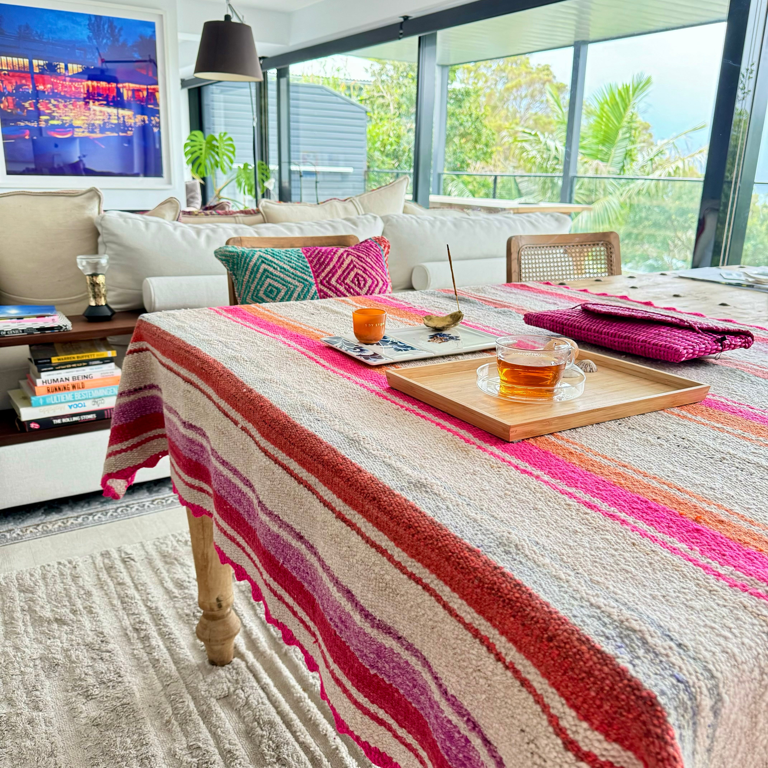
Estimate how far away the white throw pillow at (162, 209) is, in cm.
248.6
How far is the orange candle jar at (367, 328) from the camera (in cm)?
94.8
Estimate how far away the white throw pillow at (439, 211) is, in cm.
315.0
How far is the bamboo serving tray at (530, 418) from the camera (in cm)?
74.6
